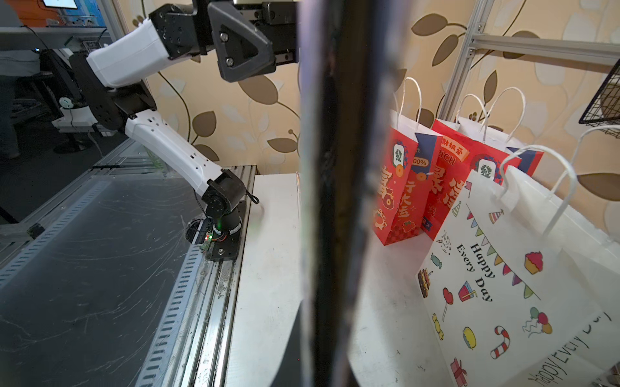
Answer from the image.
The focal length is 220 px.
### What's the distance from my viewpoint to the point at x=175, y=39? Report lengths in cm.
roughly 30.3 cm

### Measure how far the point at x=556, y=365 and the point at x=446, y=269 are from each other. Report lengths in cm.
roughly 14.4 cm

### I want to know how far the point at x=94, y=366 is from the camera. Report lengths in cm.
roughly 35.0 cm

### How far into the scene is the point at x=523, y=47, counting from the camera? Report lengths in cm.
roughly 54.9 cm

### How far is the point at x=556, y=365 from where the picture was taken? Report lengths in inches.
roughly 10.3 in

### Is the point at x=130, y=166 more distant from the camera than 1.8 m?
no

